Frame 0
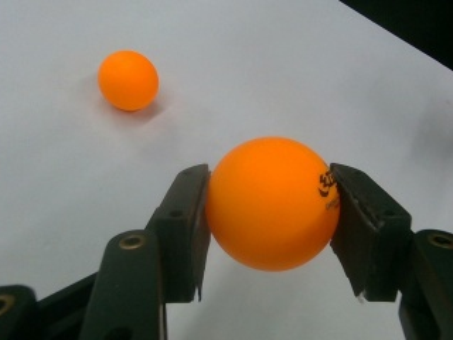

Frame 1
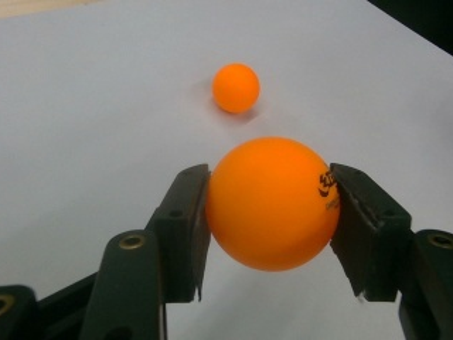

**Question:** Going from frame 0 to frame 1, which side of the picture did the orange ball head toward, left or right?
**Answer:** Right.

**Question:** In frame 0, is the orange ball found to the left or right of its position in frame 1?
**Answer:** Left.

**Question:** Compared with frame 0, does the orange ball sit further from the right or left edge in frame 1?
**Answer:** Left.

